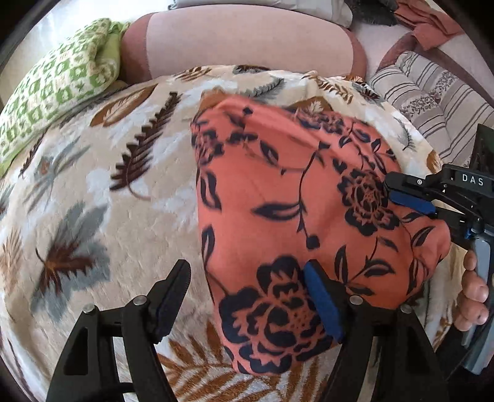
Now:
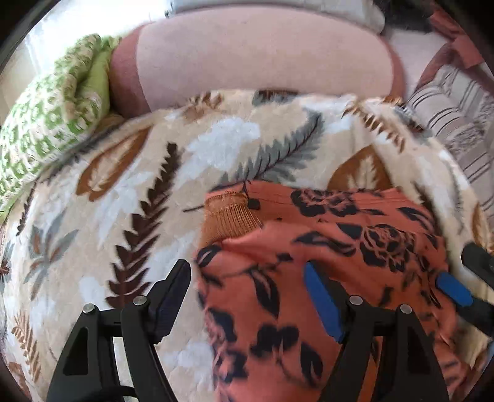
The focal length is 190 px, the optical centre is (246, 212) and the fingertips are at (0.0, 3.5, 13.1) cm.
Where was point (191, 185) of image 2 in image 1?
[187, 109]
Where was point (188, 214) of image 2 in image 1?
[185, 122]
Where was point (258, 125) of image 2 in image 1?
[236, 82]
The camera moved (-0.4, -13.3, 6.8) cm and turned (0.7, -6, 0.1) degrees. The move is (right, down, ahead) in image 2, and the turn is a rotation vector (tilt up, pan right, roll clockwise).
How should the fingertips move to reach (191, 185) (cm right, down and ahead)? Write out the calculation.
Match in image 1: (187, 109)
Lens distortion: too large to triangulate
Estimated depth ~ 20.7 cm
Right of the camera ~ -6.1 cm
Down from the camera ~ -3.1 cm
Offset = (right, down, depth) - fingertips = (-6.1, -3.1, 20.7) - (0.0, 3.5, 13.1) = (-6.1, -6.6, 7.6) cm
Is that point where the fingertips would close? no
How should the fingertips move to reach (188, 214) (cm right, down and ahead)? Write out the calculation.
Match in image 1: (185, 122)
Lens distortion: too large to triangulate
Estimated depth ~ 18.9 cm
Right of the camera = (x - centre x) * depth / focal length = (188 - 246) * 18.9 / 190 = -5.8 cm
Down from the camera = (y - centre y) * depth / focal length = (214 - 212) * 18.9 / 190 = 0.2 cm
Offset = (right, down, depth) - fingertips = (-5.8, 0.2, 18.9) - (0.0, 3.5, 13.1) = (-5.8, -3.3, 5.8) cm
Is that point where the fingertips would close? no
